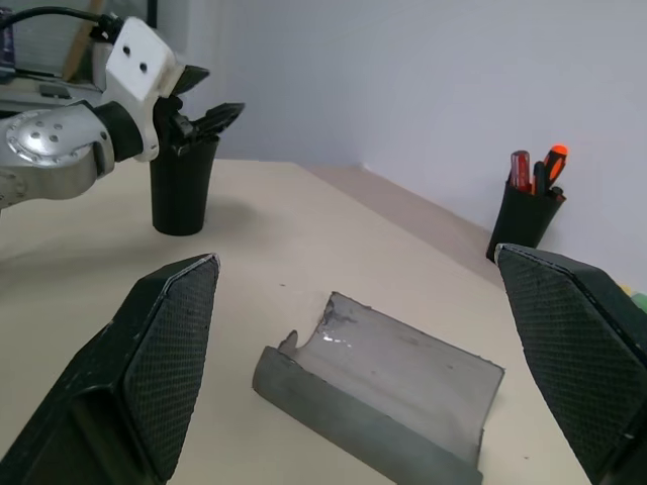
### How far off is the black cup at x=183, y=197 from whoever took this picture (cm)? Roughly is fine. Tell me briefly.
Roughly 45 cm.

### Estimate the distance between the camera and point x=570, y=361. (in cm) Roughly is fine. Tell me briefly.
Its depth is about 7 cm.

### depth of point x=287, y=320
(in cm) Roughly is fine. Tell me briefly.
It's roughly 37 cm from the lens.

### From the camera, how far is point x=40, y=136 (cm)? Roughly is fine. Tell me briefly.
It's 29 cm away.

### Find the distance between point x=324, y=450 and the camera. (in cm) Roughly is fine. Tell me briefly.
Estimated at 25 cm.

### Guess how far point x=359, y=392 is from the lens. (in cm) Roughly is fine. Tell me briefly.
30 cm from the camera.

### In terms of distance from the camera, does point x=603, y=394 exceed point x=299, y=353? (Y/N)
N

